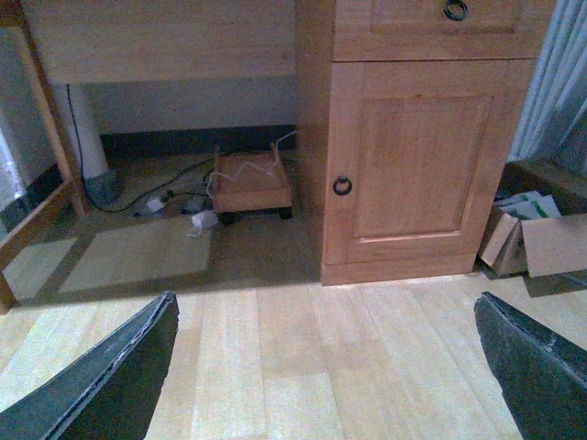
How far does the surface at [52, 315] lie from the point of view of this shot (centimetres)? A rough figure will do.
It's 86 centimetres away.
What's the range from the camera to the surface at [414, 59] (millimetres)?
About 684 millimetres.
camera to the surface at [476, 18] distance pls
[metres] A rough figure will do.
Roughly 0.66 metres.
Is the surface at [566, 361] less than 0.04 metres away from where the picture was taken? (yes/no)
No.
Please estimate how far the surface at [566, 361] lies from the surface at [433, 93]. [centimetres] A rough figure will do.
Around 74 centimetres.
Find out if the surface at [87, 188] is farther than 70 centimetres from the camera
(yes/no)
Yes.
